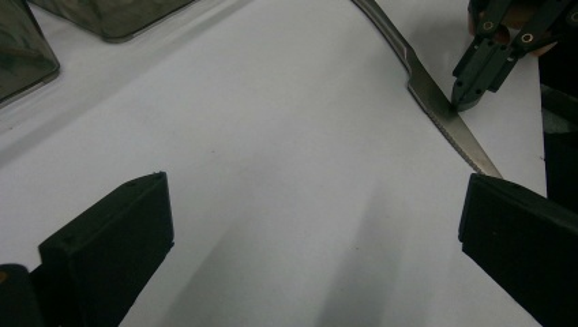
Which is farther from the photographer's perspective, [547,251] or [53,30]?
[53,30]

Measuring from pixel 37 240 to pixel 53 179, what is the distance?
28 mm

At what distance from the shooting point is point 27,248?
110 mm

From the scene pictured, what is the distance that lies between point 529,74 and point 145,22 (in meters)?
0.290

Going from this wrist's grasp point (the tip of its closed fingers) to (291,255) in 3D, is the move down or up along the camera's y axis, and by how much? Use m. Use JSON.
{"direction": "down", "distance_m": 0.031}

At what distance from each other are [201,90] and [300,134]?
0.209 feet

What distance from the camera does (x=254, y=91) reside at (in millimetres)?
178

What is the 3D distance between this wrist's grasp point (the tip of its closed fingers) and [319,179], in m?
0.035

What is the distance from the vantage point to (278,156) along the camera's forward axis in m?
0.152

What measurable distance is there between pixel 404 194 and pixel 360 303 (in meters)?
0.060

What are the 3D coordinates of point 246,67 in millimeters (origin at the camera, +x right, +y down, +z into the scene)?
(-28, -62, 190)

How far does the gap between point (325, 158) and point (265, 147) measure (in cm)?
3.2

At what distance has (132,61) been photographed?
7.01 inches

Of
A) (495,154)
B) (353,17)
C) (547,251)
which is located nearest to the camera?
(547,251)

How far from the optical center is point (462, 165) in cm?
16.7

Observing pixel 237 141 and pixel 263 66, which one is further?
pixel 263 66

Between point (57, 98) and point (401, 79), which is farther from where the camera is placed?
point (401, 79)

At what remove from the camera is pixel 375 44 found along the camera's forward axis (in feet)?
0.749

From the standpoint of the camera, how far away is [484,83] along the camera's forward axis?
0.579 feet

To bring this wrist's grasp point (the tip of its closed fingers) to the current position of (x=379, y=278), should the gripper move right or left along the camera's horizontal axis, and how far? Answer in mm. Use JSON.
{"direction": "right", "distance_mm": 28}

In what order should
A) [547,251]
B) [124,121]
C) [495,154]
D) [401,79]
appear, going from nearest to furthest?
1. [547,251]
2. [124,121]
3. [495,154]
4. [401,79]

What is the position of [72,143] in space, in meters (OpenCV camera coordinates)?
(-0.103, -0.009, 0.139)

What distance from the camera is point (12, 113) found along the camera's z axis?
0.473ft

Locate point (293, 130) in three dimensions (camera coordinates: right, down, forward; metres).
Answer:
(0.003, -0.019, 0.164)

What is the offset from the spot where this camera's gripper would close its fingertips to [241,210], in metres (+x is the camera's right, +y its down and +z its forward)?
(-0.031, 0.013, 0.018)

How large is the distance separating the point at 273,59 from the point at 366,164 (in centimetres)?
9.7

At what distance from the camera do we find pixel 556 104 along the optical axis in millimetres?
1064
